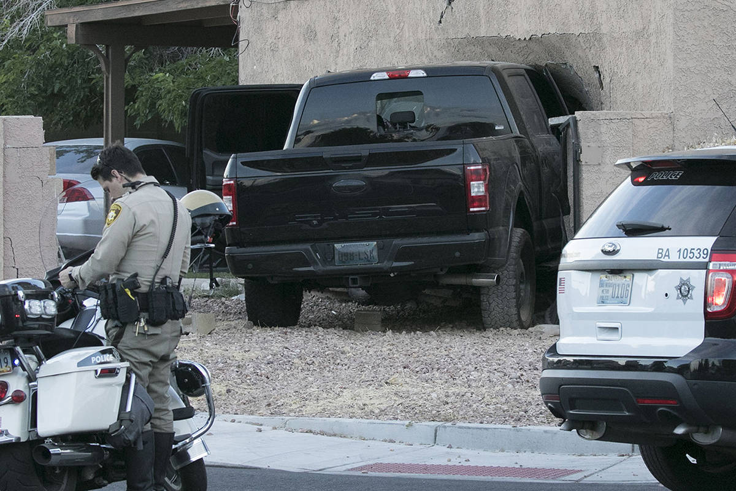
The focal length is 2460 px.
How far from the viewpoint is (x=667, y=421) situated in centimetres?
1040

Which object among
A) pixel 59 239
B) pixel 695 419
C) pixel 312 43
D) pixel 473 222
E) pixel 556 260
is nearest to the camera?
pixel 695 419

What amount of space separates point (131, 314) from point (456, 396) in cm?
634

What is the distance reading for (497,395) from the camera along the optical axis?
1722 cm

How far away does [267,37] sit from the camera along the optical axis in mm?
31859

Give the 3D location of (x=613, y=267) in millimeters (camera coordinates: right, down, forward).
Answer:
(1104, 98, 11062)

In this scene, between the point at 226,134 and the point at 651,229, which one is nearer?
the point at 651,229

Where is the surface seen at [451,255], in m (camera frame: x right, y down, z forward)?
(0.67, 0.08, 19.92)

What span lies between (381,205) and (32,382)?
961 cm

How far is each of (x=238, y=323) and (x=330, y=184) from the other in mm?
3504

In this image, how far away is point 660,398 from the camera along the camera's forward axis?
10352 mm

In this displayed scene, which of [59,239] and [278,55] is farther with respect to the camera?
[278,55]

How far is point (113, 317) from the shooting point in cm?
1122

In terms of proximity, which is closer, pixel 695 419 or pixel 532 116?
pixel 695 419

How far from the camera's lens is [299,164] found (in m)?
20.4

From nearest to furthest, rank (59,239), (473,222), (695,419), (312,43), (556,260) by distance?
(695,419) → (59,239) → (473,222) → (556,260) → (312,43)

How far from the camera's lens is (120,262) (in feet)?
37.9

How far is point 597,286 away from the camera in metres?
11.2

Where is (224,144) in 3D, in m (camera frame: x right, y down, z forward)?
(-1.56, -1.10, 26.87)

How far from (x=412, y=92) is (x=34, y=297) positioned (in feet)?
38.8

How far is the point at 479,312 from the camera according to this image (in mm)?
24562

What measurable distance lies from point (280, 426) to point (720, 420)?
6947 mm

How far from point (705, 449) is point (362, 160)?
29.6 feet
